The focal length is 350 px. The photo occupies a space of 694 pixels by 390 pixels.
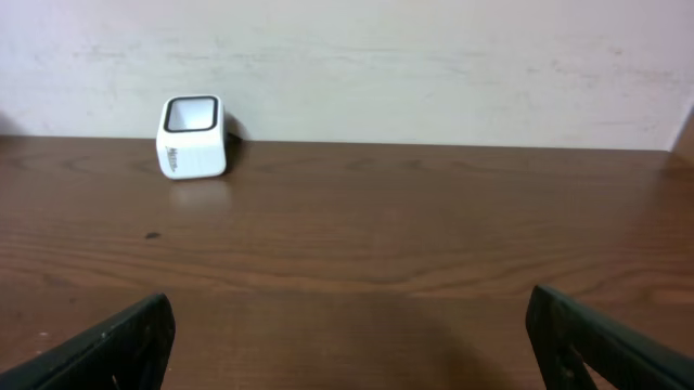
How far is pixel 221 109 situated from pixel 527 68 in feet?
1.54

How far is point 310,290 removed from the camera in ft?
1.05

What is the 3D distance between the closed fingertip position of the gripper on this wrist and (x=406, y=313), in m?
0.22

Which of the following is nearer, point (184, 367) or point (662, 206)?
point (184, 367)

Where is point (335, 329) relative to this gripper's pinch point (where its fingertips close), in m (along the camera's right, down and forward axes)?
(-0.007, 0.076, 0.191)

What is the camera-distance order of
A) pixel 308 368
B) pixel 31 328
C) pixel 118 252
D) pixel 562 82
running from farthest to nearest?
pixel 562 82 → pixel 118 252 → pixel 31 328 → pixel 308 368

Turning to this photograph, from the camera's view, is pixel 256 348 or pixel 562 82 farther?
pixel 562 82

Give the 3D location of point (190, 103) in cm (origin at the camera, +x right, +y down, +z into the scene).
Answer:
(-22.9, -13.5, 52.3)

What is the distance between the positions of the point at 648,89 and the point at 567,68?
0.14 meters

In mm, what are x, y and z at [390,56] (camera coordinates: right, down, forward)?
(72, -210, 539)

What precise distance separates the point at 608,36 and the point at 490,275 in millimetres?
434

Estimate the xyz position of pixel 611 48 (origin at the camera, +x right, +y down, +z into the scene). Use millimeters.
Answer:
(400, -218, 522)

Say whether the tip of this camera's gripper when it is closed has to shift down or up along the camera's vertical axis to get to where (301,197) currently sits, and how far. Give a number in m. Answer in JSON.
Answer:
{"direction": "up", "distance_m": 0.029}

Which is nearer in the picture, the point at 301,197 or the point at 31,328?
the point at 31,328

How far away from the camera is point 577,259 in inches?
14.28

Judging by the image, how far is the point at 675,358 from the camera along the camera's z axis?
0.191 feet

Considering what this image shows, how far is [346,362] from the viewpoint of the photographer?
0.858ft

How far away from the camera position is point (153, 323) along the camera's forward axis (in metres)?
0.08

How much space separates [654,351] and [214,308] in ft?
1.00

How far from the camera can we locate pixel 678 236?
15.70 inches

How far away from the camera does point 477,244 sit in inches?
15.01

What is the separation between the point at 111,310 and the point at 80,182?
27.5 cm

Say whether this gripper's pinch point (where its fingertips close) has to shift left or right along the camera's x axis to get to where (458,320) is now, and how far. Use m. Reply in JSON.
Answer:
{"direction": "right", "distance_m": 0.096}

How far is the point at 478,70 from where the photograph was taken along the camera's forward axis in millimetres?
545

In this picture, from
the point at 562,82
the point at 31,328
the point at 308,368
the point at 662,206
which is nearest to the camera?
the point at 308,368

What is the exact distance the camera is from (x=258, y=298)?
0.31 metres

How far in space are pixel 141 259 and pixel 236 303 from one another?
12.6cm
